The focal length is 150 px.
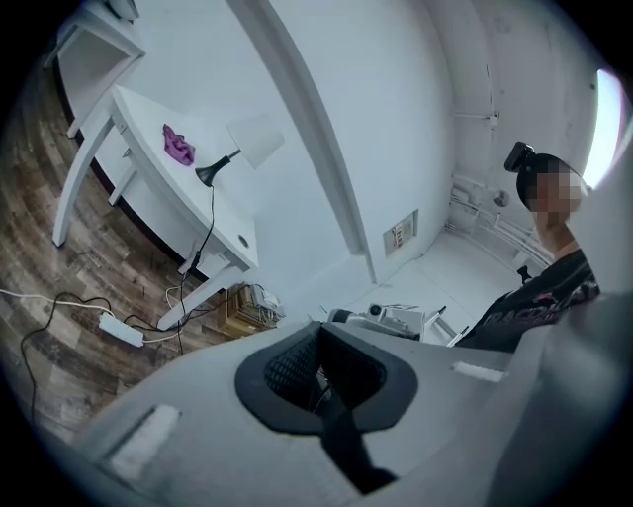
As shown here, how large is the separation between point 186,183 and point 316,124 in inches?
33.93

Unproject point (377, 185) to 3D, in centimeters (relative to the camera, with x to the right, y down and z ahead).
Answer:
(46.8, -49.4, 108.4)

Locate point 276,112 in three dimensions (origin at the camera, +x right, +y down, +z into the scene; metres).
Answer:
(-0.246, -0.812, 0.694)

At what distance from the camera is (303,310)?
5.601 feet

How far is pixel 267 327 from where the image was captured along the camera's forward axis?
125.5 cm

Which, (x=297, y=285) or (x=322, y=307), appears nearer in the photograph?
(x=297, y=285)

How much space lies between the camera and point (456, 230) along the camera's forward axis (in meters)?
1.801

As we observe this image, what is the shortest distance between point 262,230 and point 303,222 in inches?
12.44

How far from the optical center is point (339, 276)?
1647mm

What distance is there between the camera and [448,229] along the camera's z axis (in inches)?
75.98

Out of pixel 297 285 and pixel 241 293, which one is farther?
pixel 297 285

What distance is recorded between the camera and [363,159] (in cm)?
92.8

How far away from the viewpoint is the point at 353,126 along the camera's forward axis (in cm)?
77.6

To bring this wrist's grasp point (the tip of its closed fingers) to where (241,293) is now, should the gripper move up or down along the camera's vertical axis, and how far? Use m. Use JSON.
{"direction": "down", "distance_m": 0.311}

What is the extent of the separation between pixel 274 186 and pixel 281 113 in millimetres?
468

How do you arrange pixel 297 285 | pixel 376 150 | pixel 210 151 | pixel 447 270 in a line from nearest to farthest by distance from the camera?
pixel 210 151
pixel 376 150
pixel 297 285
pixel 447 270

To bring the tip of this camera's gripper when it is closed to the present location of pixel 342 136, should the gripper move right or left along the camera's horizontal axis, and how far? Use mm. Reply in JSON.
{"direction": "right", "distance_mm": 145}

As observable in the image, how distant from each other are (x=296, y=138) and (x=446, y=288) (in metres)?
2.290

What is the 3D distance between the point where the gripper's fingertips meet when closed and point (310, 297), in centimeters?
161.9

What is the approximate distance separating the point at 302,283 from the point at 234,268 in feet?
3.379

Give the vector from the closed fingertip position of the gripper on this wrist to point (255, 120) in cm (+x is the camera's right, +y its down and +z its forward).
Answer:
(-22.8, -50.8, 30.2)

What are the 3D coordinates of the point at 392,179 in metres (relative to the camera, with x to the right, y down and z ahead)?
(0.619, -0.572, 1.111)

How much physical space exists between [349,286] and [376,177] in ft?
4.188

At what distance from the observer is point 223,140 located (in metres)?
0.665

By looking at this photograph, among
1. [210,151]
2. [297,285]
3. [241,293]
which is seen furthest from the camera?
[297,285]

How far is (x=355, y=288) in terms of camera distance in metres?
1.891
